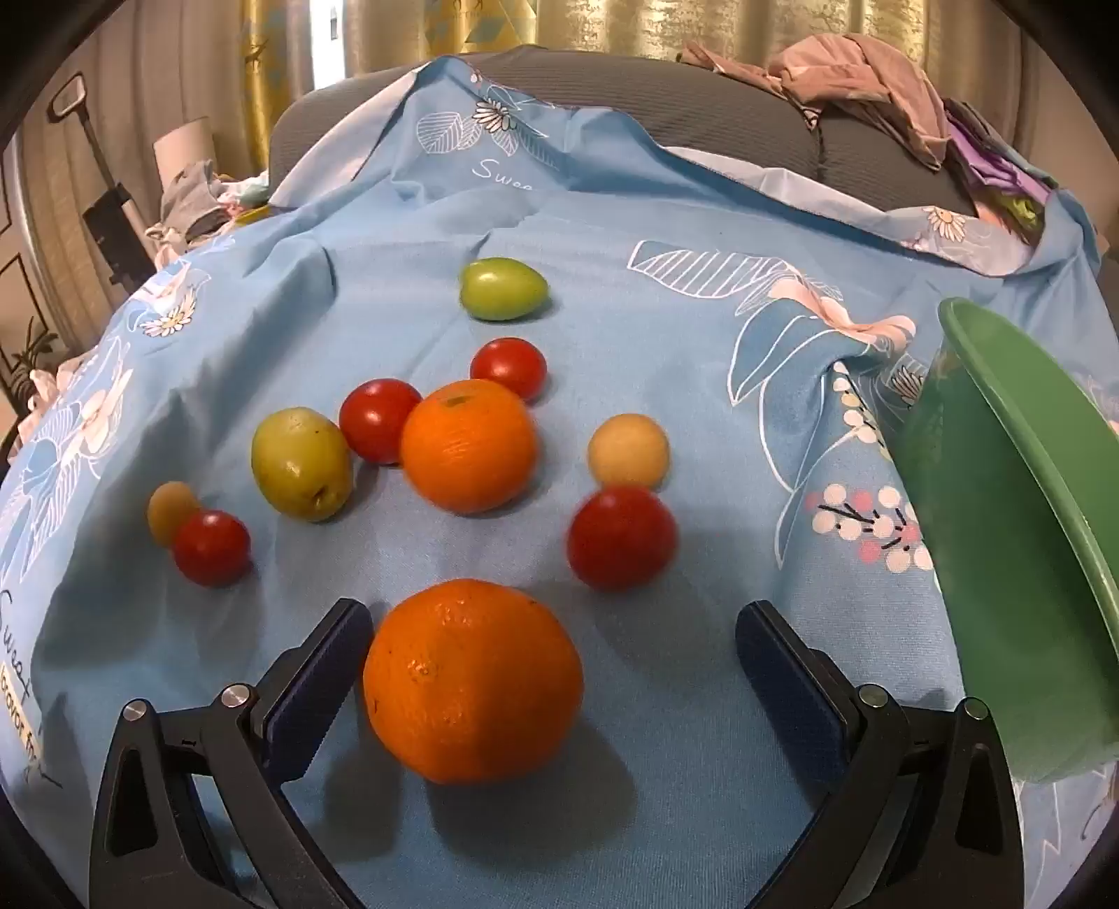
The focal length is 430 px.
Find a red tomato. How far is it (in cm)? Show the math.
Pixel: (623, 535)
Endpoints: (577, 576), (661, 503)
Size in pixels = √((661 - 577)² + (576 - 503)²) = 111 px
Physical size ≈ 3.0 cm
Distance from the camera = focal length × physical size / size in pixels = 430 × 3.0 / 111 = 11.6 cm
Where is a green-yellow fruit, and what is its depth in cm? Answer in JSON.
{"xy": [301, 456], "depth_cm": 11.3}
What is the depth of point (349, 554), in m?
0.12
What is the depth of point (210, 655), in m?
0.10
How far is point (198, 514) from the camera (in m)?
0.10
